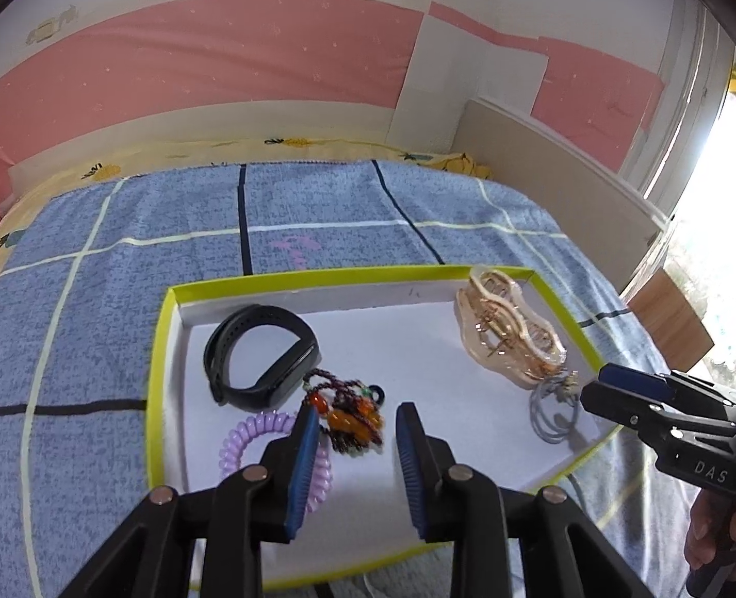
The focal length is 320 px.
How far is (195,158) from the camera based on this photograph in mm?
926

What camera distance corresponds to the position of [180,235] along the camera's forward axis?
0.234 m

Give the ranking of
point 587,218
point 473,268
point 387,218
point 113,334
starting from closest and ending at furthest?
1. point 113,334
2. point 473,268
3. point 387,218
4. point 587,218

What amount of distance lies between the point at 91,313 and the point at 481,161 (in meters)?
1.319

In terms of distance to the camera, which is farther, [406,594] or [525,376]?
[525,376]

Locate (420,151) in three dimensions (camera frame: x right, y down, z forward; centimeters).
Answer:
(23.4, -66.3, 129.6)

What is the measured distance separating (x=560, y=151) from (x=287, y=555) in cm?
110.9

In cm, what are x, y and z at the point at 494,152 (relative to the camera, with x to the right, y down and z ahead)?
(49.1, -57.9, 106.9)

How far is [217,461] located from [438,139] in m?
1.451

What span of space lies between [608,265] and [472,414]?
81.2 centimetres

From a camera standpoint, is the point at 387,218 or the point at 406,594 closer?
the point at 406,594

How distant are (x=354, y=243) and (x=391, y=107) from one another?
114.1cm

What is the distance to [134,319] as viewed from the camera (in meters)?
0.166

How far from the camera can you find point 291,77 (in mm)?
934

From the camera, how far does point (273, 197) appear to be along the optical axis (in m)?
0.292

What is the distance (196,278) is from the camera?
0.205 meters

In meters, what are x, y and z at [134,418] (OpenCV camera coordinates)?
(-0.122, 0.060, 0.124)

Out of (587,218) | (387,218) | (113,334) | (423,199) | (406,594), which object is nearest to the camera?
(406,594)

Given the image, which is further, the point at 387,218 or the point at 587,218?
the point at 587,218

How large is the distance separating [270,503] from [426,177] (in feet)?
1.330

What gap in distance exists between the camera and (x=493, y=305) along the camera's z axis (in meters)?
0.193

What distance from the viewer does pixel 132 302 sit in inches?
6.91

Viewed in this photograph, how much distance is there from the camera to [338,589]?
92 millimetres
